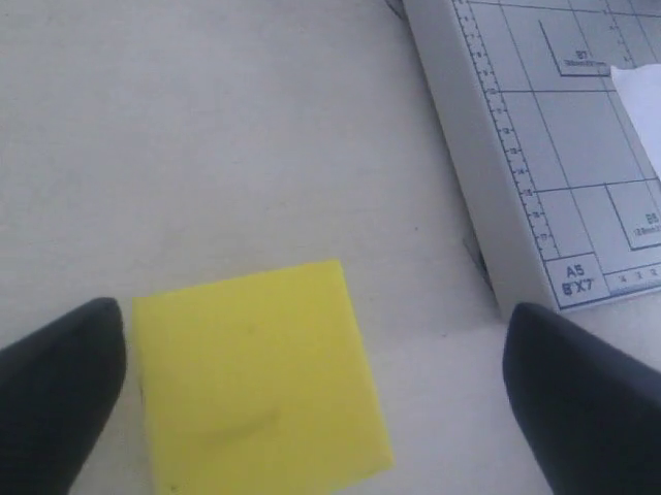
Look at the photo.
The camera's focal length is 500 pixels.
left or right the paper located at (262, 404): Left.
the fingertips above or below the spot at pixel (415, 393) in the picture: Above.
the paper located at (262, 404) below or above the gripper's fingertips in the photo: Below.
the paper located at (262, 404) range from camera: 5 in.
